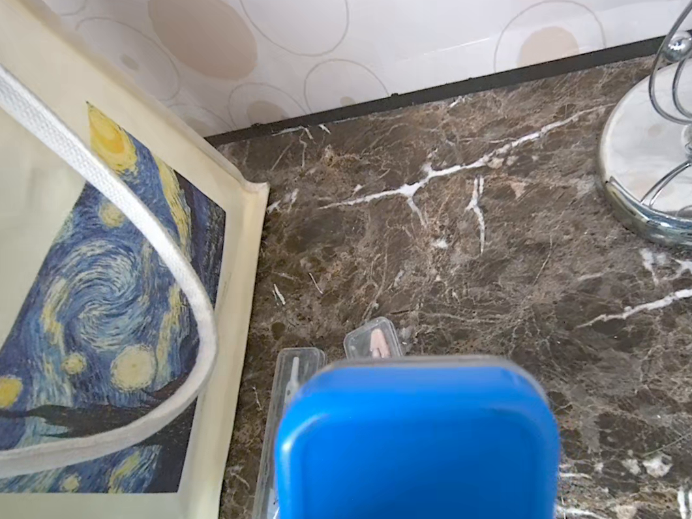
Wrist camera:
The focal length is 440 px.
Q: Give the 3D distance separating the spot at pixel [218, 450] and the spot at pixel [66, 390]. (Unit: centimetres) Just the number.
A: 14.2
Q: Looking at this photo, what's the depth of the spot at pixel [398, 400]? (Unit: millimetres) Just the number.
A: 71
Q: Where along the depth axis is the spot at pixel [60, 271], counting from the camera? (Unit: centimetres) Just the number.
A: 28.2
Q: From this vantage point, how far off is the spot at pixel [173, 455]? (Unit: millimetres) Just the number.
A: 343
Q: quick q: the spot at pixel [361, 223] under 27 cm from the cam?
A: No.
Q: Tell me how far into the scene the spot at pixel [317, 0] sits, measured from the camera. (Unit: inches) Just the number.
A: 17.4
